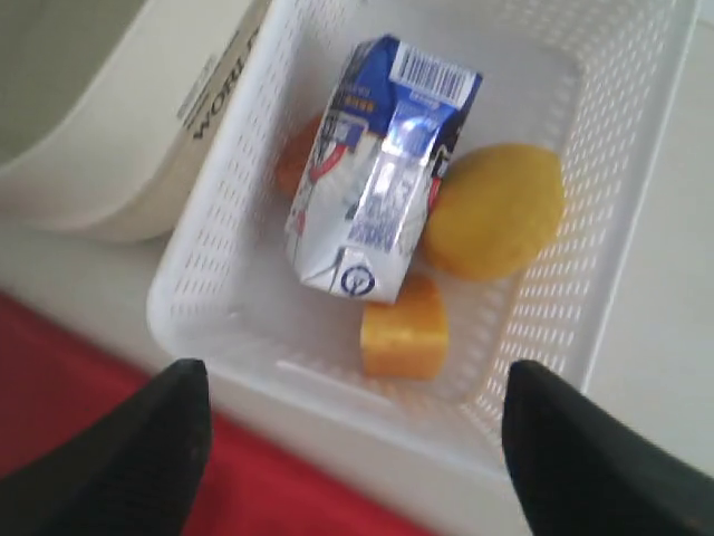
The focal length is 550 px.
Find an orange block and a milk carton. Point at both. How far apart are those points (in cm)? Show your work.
Orange block: at (403, 328), depth ≈ 21.3 cm
Milk carton: at (380, 168), depth ≈ 20.7 cm
Difference across the image ≈ 6.2 cm
Depth difference = 21.3 − 20.7 = 0.6 cm
Straight-line distance = √(difference across the image² + depth difference²) = √(6.2² + 0.6²) = 6.2 cm
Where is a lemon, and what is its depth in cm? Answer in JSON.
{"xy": [493, 211], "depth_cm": 22.3}
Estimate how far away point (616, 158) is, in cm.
21.3
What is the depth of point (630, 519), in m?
0.071
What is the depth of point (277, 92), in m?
0.227
